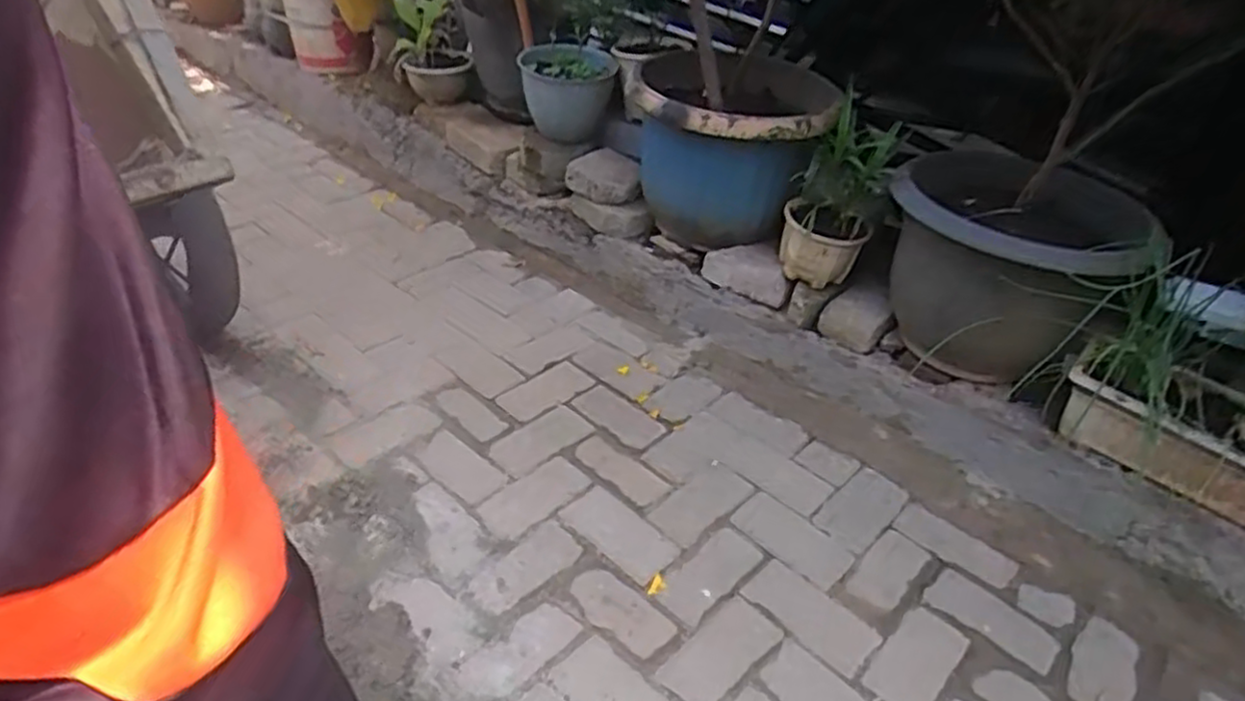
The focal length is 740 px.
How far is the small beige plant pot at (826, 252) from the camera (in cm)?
157.4
